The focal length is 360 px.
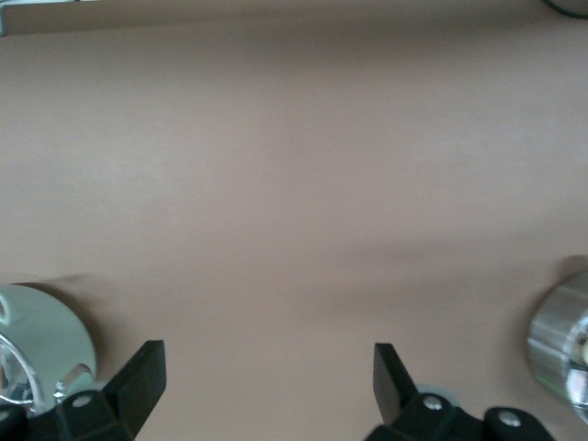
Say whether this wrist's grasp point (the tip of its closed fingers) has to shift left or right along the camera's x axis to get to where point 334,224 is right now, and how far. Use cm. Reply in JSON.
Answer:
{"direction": "right", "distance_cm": 7.0}

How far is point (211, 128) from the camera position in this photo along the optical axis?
20.80 inches

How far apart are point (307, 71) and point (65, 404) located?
511 mm

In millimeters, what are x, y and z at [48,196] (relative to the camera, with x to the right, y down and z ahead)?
(-375, -39, 532)

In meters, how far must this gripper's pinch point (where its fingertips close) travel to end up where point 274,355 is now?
0.43

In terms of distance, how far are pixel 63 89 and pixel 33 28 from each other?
9.3 cm

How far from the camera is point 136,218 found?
538 millimetres

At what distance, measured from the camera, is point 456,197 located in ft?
1.79

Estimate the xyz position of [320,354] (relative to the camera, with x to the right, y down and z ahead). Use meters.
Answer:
(0.038, 0.210, 0.563)

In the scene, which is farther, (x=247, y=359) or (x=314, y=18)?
(x=247, y=359)

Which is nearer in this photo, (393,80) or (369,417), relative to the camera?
(393,80)

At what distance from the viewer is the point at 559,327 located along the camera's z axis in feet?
1.66

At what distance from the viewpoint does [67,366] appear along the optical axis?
48.4 cm

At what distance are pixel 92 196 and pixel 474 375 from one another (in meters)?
0.66

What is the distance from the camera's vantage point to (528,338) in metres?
0.56

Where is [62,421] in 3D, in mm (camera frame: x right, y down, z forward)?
(-65, 56, 98)

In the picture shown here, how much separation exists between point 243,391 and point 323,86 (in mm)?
490

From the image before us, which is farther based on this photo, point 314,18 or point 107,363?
point 107,363

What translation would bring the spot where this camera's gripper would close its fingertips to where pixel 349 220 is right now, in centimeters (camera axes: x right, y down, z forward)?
(9.2, -6.3, 38.2)

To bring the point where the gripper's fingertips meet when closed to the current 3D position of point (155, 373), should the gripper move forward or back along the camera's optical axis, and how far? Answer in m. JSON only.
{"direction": "back", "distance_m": 0.023}

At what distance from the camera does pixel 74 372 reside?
0.49m

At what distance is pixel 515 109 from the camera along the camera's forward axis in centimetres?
53.4

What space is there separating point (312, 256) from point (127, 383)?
1.450ft

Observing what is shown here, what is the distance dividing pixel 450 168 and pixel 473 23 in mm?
216

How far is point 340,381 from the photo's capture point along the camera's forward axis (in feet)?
1.86
